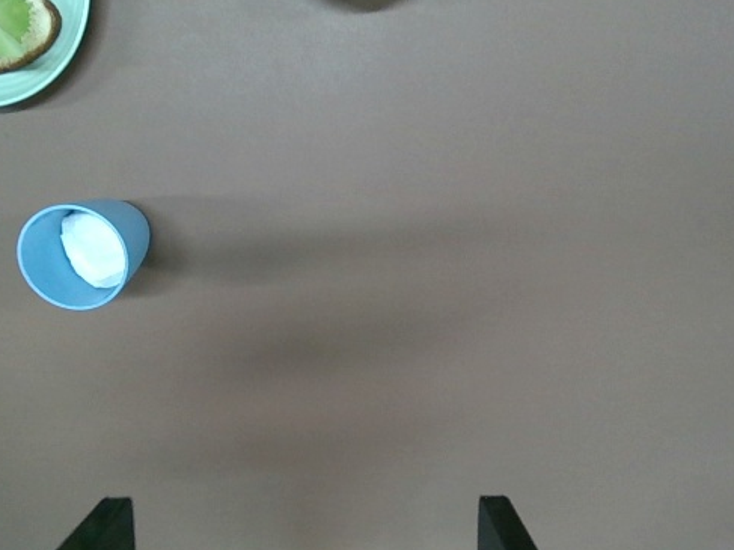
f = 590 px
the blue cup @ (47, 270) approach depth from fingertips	0.289m
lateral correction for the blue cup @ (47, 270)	left
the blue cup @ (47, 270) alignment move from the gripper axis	left: 0.220m, then up: 0.051m
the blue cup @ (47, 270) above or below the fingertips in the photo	above
